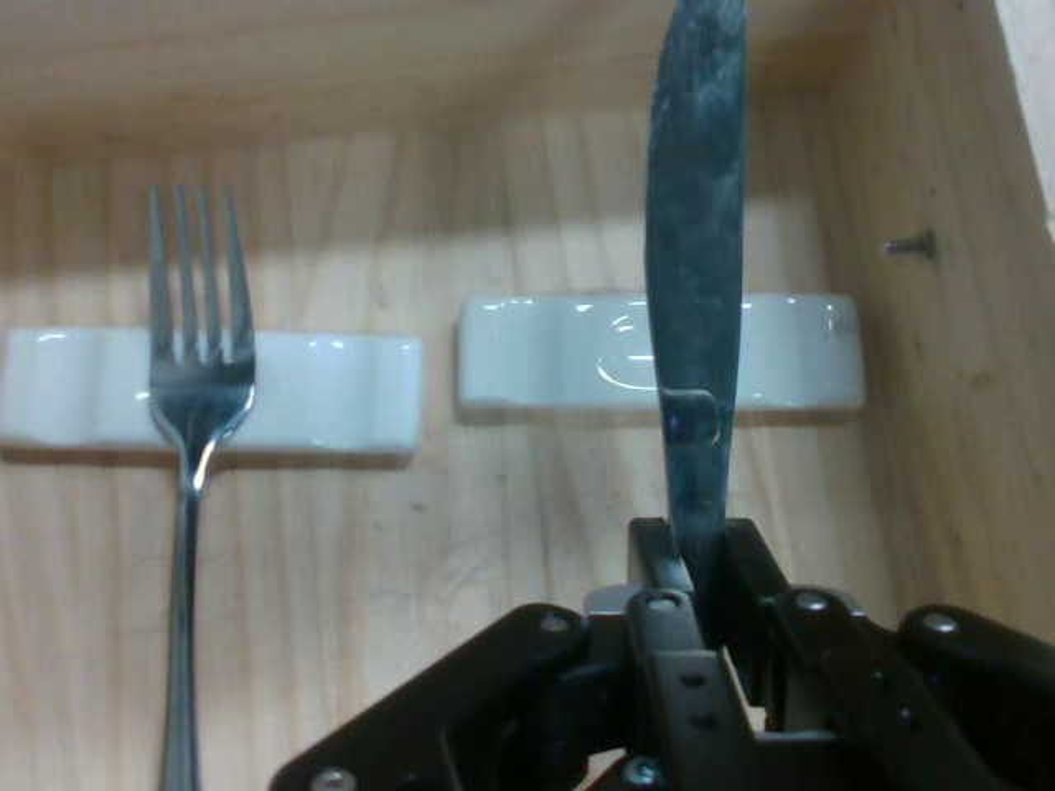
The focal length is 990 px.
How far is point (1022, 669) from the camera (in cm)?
12.2
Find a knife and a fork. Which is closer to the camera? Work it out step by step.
Knife: pixel (693, 280), depth ~ 16.7 cm
Fork: pixel (200, 397), depth ~ 27.9 cm
Comparison: 16.7 < 27.9
Closer to the camera: knife
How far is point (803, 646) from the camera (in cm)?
12.5
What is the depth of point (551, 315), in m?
0.294
